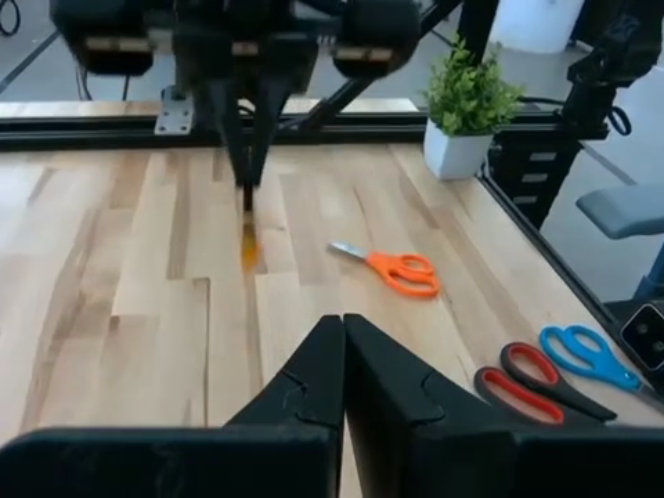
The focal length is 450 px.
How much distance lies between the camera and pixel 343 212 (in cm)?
55.2

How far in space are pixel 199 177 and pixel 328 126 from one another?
219mm

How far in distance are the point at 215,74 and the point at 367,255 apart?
28.9 cm

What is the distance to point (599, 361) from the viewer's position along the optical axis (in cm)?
39.7

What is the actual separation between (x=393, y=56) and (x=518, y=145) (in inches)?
22.11

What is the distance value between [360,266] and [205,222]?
0.19m

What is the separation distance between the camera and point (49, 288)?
40.8 cm

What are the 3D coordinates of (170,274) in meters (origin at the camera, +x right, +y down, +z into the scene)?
(-0.162, 0.026, 0.439)

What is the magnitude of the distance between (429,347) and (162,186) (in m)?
0.38

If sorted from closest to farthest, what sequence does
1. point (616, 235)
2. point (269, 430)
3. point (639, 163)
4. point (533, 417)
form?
1. point (269, 430)
2. point (533, 417)
3. point (616, 235)
4. point (639, 163)

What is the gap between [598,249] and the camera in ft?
6.50

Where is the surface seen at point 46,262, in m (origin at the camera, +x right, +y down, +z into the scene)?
(-0.292, 0.013, 0.436)

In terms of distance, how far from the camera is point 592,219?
70.0 cm

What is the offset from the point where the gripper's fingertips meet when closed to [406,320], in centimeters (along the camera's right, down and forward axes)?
(6.6, 4.6, 31.3)

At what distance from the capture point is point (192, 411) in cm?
33.0

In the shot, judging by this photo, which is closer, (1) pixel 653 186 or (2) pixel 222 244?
(2) pixel 222 244

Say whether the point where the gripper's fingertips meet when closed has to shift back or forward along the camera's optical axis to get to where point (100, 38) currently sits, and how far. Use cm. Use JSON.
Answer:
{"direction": "forward", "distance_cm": 11.4}

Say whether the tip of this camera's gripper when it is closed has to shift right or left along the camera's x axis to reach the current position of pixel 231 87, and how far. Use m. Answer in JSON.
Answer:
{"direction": "left", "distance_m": 0.055}

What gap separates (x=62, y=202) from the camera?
51.5 centimetres

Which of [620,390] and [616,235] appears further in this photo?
[616,235]

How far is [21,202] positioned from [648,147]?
3.35 metres

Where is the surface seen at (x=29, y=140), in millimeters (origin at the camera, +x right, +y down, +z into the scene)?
(-425, -153, 598)

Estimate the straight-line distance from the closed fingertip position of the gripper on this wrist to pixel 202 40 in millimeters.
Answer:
177

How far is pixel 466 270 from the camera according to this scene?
487 mm

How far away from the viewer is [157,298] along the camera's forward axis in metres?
0.41

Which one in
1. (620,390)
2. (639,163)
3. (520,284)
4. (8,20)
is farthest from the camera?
(8,20)

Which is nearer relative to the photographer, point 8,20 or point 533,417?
point 533,417
